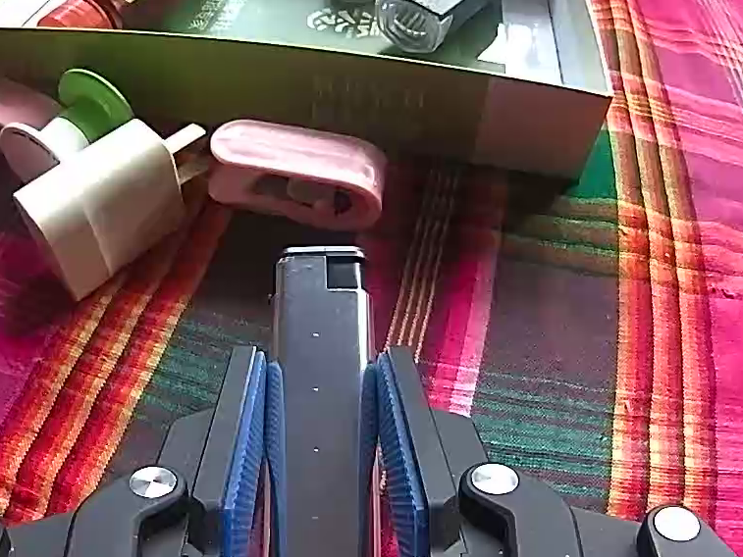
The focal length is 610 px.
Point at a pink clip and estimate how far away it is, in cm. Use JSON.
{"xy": [296, 175], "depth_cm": 15.4}
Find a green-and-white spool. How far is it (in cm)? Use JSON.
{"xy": [69, 130], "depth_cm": 16.5}
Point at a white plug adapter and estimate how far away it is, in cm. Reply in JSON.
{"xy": [103, 209], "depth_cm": 14.0}
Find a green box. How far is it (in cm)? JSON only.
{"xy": [260, 86], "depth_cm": 18.0}
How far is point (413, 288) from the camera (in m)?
0.155
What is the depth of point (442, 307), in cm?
15.1
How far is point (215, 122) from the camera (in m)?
0.194
